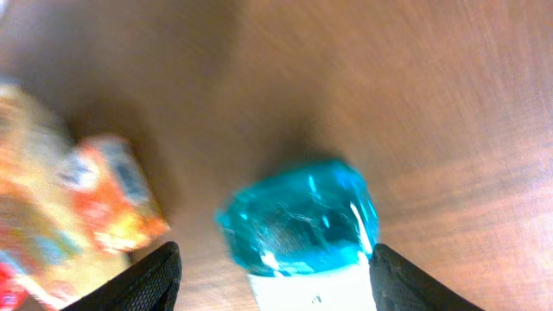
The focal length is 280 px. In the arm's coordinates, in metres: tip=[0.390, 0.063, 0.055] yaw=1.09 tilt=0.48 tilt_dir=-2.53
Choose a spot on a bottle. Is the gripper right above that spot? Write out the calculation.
Bottle: at (298, 221)
Spot straight below the gripper: (321, 201)
Gap right in the picture ≈ -0.012 m
Gap up in the picture ≈ -0.013 m
Picture right, in the arm's axes = (cos(yaw), sin(yaw)) = (cos(1.09), sin(1.09)) = (0.462, 0.887)
Picture up, in the arm's axes = (-sin(yaw), cos(yaw)) = (-0.887, 0.462)
Move = gap right × picture right + gap up × picture up = -0.012 × (0.462, 0.887) + (-0.013) × (-0.887, 0.462) = (0.006, -0.017) m
Goal = tip + move = (0.390, 0.063) + (0.006, -0.017) = (0.396, 0.046) m
Distance to move = √(0.006² + (-0.017)²) = 0.018 m
Lined up (within 0.02 m)? 0.018 < 0.02, so yes
